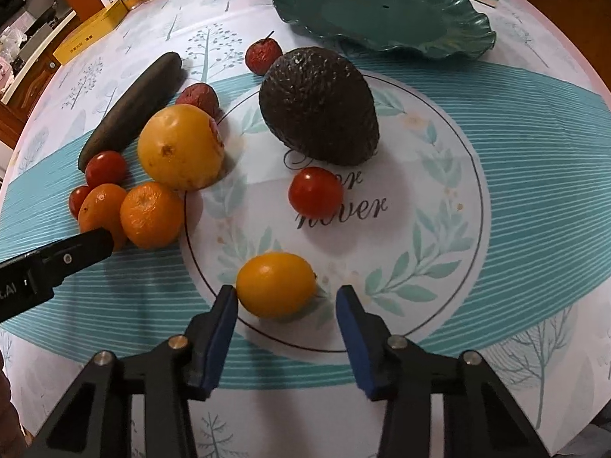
<question>i need the depth for the yellow citrus
Options: 25.2 cm | 50.2 cm | 12.7 cm</question>
<answer>12.7 cm</answer>
<question>i need the depth for the printed circle
Options: 45.1 cm | 24.4 cm | 13.2 cm</question>
<answer>13.2 cm</answer>
<question>i need the depth for the dark avocado
Options: 11.3 cm | 40.2 cm | 21.3 cm | 6.0 cm</question>
<answer>11.3 cm</answer>
<question>i need the depth for the cherry tomato
Options: 12.6 cm | 19.4 cm</question>
<answer>12.6 cm</answer>
<question>i need the depth for the green leaf-shaped plate
Options: 9.6 cm | 40.1 cm | 19.6 cm</question>
<answer>19.6 cm</answer>
<question>i need the depth for the small yellow-orange fruit
Options: 2.7 cm | 10.9 cm | 5.4 cm</question>
<answer>10.9 cm</answer>
<question>Tell me the width of the cherry tomato in the real world.
Options: 2.8 cm | 12.4 cm | 5.8 cm | 26.3 cm</question>
<answer>2.8 cm</answer>
<question>Measured side to side, is the small yellow-orange fruit larger than 5 cm?
Options: No | Yes</question>
<answer>No</answer>
